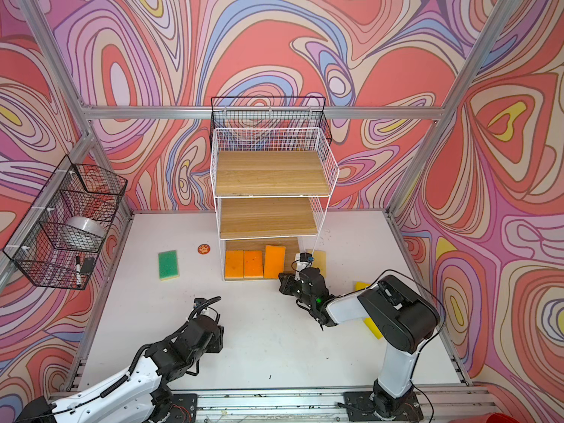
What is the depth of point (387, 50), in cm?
82.1
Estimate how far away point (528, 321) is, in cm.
66.1
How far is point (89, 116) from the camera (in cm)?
90.5
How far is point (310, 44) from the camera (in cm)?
81.3
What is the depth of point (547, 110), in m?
0.62
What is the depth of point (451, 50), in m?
0.82
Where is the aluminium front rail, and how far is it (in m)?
(250, 409), 0.758 m
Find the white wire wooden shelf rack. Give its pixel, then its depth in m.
(273, 187), 0.717 m
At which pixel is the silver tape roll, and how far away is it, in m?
(84, 227), 0.744 m
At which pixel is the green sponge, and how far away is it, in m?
(168, 268), 1.022 m
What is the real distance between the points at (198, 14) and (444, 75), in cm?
76.4
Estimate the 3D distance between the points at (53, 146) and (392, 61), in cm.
104.0
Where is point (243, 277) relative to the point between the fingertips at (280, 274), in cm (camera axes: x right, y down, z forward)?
-13.4, 1.3, 1.4
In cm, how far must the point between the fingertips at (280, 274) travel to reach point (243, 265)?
13.9
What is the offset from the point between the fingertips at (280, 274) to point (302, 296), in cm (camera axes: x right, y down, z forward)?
4.8, 4.7, -14.9
